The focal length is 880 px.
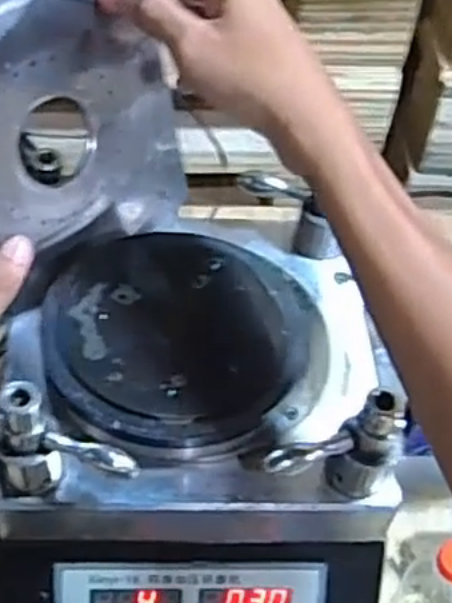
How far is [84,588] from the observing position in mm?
478

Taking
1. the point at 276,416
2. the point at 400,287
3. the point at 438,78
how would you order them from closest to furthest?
the point at 400,287, the point at 276,416, the point at 438,78

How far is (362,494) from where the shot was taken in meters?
0.465

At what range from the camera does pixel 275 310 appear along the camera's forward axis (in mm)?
502

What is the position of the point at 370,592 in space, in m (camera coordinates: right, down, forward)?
(0.083, 0.169, 0.502)

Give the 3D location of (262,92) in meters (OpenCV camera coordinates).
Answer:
(0.016, -0.095, 0.408)

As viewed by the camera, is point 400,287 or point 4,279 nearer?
point 400,287

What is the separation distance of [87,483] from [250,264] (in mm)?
164

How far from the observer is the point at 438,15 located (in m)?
1.019

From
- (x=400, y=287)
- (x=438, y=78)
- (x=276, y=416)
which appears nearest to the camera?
(x=400, y=287)

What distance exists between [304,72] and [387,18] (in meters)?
0.572

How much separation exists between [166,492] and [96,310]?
0.111m

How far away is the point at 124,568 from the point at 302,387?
0.142 m

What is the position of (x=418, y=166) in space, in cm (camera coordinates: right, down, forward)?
(22.8, -16.0, 107.4)

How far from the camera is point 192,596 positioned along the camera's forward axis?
486mm

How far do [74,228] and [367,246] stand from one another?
21.8 cm

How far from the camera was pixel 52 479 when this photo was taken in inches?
17.71

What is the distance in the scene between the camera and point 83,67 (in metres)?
0.504

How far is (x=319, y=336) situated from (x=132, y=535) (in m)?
0.158

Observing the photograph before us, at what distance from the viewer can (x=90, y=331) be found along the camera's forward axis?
1.578 ft

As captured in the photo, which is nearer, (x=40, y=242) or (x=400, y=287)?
(x=400, y=287)

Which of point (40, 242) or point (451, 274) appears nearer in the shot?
point (451, 274)

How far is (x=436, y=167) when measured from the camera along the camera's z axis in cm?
107.3
